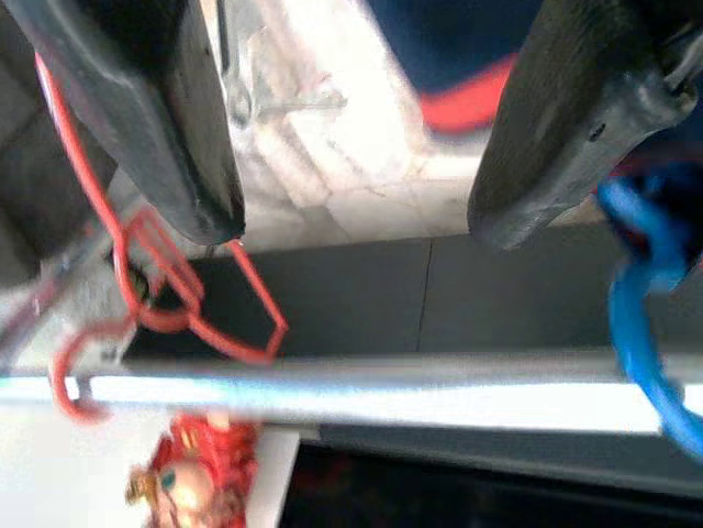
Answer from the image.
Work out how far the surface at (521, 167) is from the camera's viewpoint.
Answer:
roughly 0.077 m
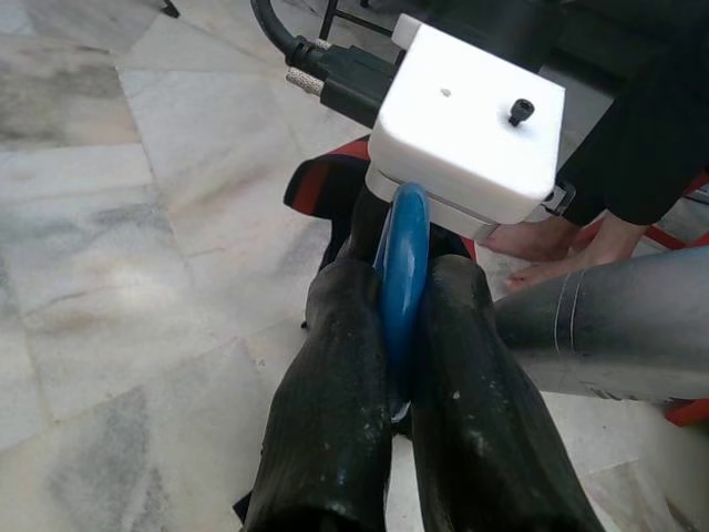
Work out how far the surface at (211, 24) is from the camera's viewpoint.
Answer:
roughly 1.122 m
